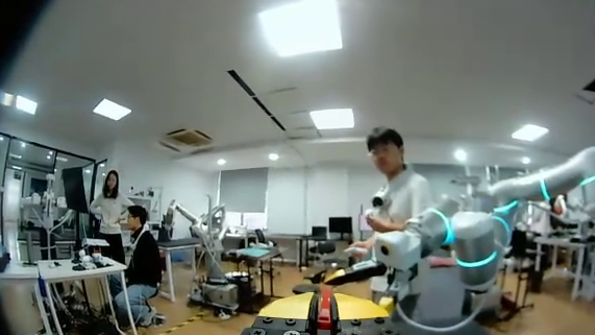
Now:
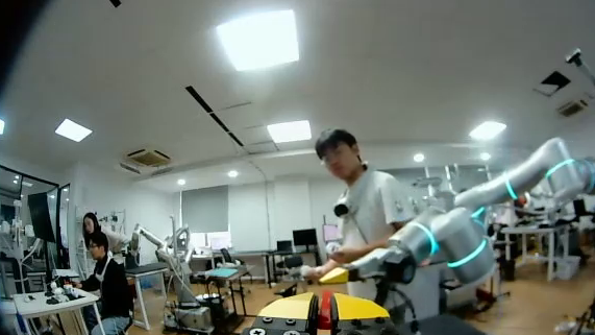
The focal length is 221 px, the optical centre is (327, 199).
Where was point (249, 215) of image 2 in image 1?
[287, 198]
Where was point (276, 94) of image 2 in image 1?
[319, 81]
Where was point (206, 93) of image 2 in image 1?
[249, 77]
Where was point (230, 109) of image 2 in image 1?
[273, 93]
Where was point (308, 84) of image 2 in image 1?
[352, 72]
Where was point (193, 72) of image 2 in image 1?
[234, 57]
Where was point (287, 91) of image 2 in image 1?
[330, 78]
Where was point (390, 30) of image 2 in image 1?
[433, 23]
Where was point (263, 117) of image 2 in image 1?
[306, 103]
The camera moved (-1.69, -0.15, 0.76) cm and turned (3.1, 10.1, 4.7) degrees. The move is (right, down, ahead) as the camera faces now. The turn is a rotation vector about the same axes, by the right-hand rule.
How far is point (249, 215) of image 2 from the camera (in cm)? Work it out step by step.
Match in image 1: (287, 198)
Lens distortion: small
Corrected for the turn = (287, 198) rotated by (-3.1, -10.1, -4.7) degrees = (245, 215)
Disparity in x = 245 - 249 = -4 px, too small to triangulate
Depth by eye ≈ 491.2 cm
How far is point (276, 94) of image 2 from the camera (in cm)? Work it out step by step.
Match in image 1: (319, 81)
Lens distortion: too large to triangulate
Depth by eye ≈ 219.6 cm
